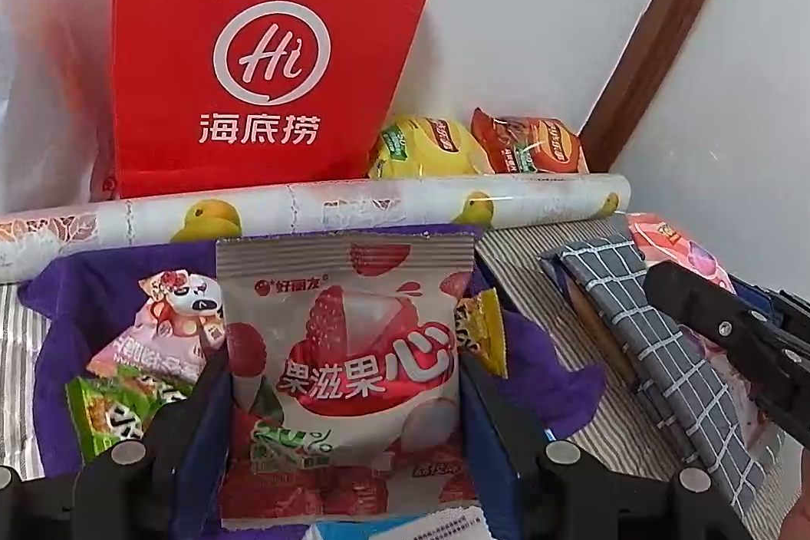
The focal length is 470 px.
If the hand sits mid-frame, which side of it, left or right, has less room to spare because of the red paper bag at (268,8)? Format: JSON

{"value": "left"}

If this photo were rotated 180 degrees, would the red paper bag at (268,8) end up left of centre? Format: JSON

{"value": "no"}

